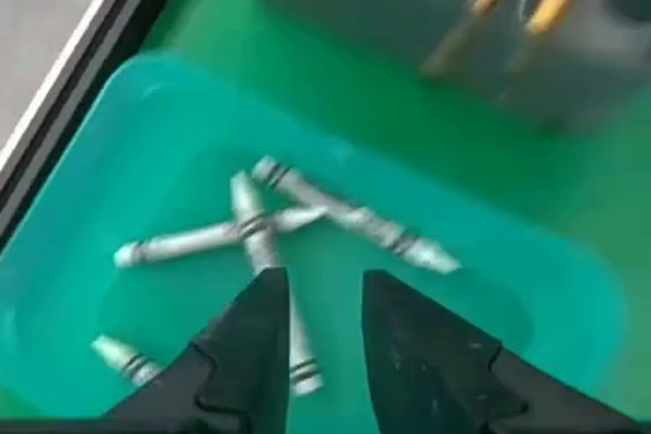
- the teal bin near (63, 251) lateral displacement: 97 millimeters to the left
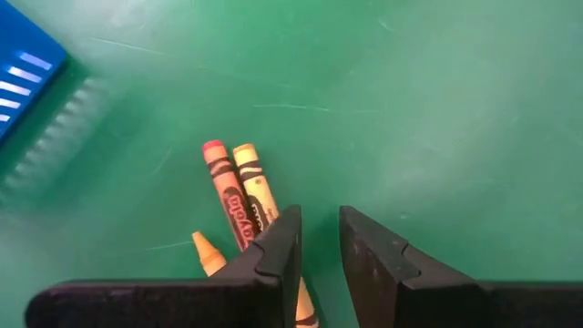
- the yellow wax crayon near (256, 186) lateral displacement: 25 millimeters to the left
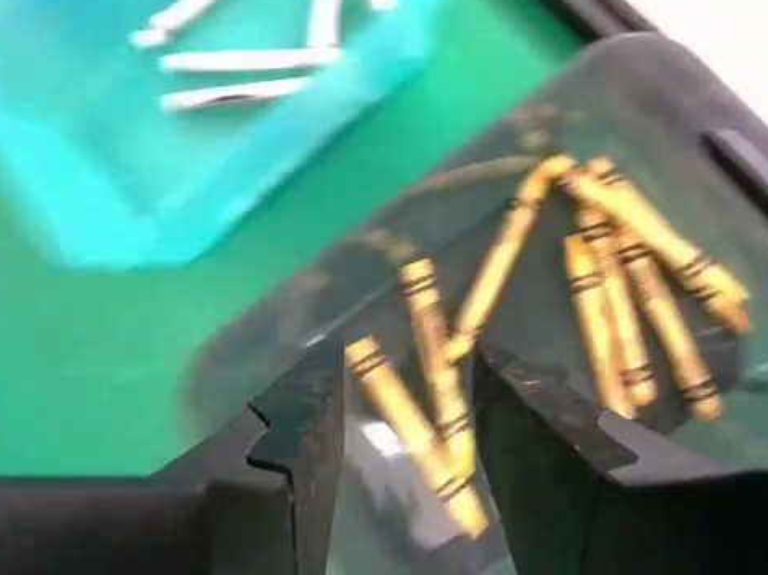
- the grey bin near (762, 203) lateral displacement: 119 millimeters to the right
